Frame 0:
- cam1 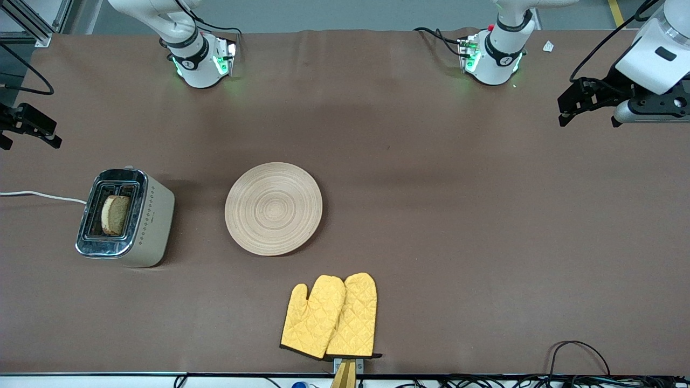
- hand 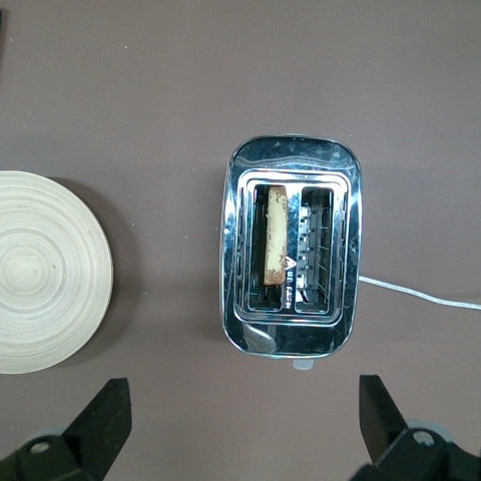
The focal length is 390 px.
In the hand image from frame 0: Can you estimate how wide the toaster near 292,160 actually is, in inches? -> roughly 6.1 inches
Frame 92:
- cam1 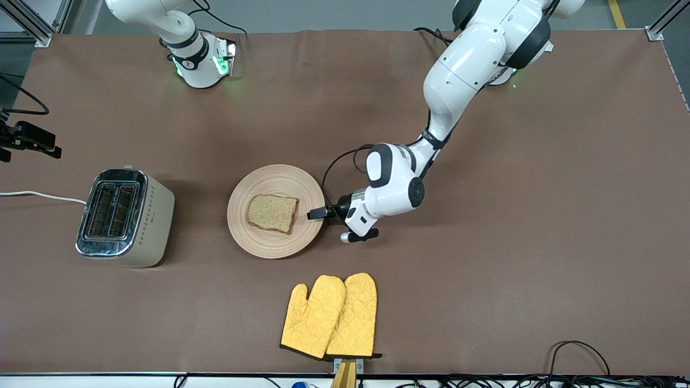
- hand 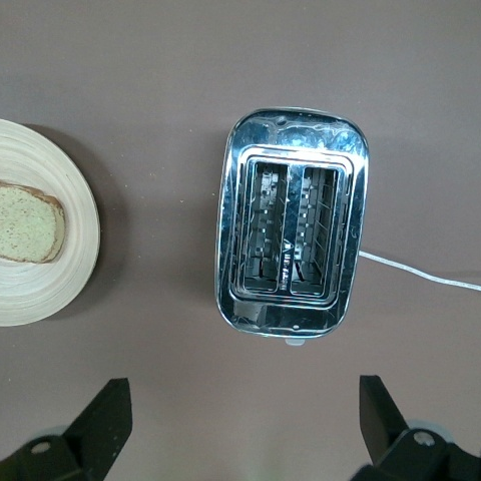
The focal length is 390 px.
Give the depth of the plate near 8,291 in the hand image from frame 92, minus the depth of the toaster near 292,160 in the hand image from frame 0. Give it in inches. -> 6.8 inches
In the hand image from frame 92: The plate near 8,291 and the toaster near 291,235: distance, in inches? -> roughly 18.5 inches
